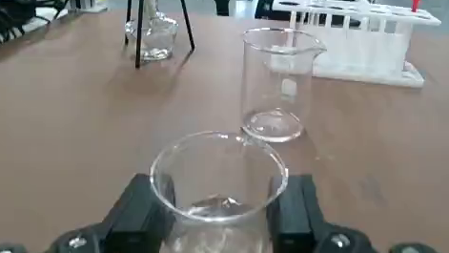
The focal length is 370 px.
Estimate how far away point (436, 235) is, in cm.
26.5
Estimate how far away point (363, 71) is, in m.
0.540
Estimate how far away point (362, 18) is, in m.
0.493
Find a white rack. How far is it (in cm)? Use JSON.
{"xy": [367, 52], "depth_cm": 53.2}
